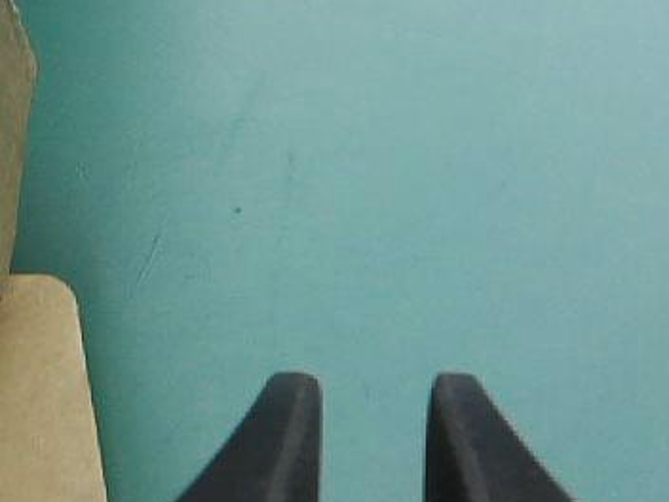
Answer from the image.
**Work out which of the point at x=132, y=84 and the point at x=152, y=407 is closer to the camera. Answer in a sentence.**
I'd say the point at x=152, y=407.

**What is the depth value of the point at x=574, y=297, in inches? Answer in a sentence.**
The depth is 15.2 inches.

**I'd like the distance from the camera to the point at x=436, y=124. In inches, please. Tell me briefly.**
17.6 inches, roughly.

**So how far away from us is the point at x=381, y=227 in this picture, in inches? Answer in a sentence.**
Its depth is about 16.1 inches.

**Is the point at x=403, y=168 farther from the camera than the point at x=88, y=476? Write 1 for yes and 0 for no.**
1

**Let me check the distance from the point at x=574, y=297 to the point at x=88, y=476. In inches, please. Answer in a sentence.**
I get 7.8 inches.

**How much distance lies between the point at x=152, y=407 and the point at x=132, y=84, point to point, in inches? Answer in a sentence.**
It's about 7.1 inches.

